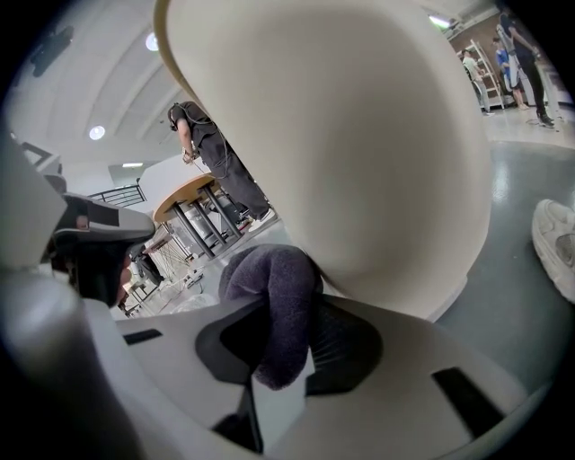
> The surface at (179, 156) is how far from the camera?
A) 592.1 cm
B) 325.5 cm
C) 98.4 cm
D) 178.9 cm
B) 325.5 cm
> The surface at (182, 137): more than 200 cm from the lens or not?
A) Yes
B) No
B) No
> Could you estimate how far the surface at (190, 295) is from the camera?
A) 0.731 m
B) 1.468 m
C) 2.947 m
A) 0.731 m
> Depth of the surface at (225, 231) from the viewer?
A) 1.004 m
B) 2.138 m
B) 2.138 m
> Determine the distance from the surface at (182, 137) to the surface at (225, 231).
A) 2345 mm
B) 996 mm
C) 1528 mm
C) 1528 mm
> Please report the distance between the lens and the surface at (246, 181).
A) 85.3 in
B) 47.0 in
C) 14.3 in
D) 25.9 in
B) 47.0 in
